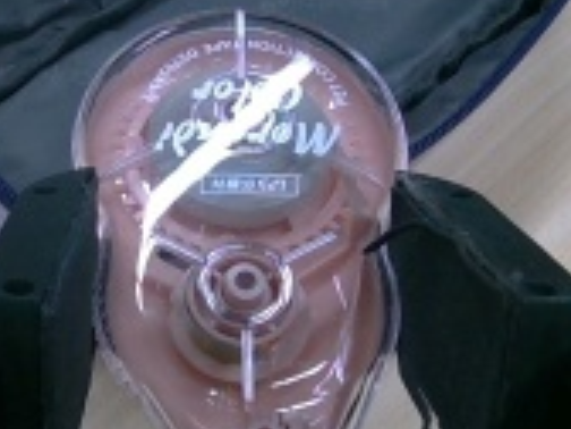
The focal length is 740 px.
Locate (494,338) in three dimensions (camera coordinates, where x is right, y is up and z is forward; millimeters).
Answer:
(21, -12, 79)

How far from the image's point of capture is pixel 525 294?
7.6cm

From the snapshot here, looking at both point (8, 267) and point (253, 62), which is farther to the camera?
point (253, 62)

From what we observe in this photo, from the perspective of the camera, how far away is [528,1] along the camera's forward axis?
0.785 ft

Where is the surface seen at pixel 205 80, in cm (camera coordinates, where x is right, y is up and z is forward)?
(-1.3, 2.1, 11.4)

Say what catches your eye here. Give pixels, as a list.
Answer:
- clear pink correction tape dispenser (236, 280)

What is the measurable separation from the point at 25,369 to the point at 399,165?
0.062 m

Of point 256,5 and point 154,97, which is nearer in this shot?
point 154,97

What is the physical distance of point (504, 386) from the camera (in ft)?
0.257

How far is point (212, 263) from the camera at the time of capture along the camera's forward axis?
0.305ft

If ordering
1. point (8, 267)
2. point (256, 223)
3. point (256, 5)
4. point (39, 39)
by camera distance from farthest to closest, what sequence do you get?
1. point (256, 5)
2. point (39, 39)
3. point (256, 223)
4. point (8, 267)

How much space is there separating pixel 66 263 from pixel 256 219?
0.030 meters

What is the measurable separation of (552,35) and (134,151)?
205 millimetres

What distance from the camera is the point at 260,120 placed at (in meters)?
0.109

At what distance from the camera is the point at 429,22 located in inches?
9.53

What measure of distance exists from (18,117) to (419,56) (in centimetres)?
12.2

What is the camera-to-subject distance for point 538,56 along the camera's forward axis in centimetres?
26.2

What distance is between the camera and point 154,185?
0.332 ft
